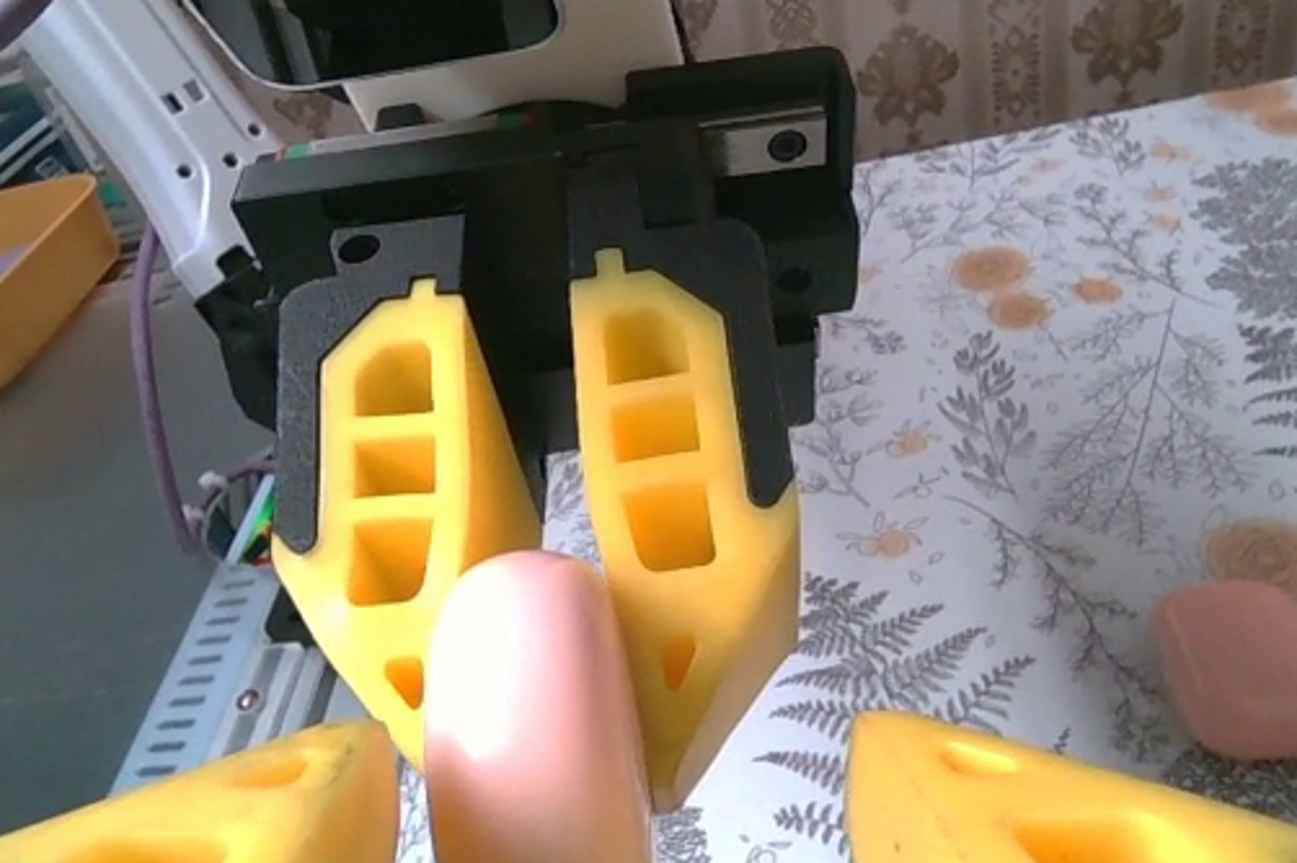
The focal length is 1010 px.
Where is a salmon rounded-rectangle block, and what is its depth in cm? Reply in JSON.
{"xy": [1254, 683], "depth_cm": 30.4}
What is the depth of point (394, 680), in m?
0.12
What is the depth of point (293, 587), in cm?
12.3
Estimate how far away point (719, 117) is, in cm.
18.2
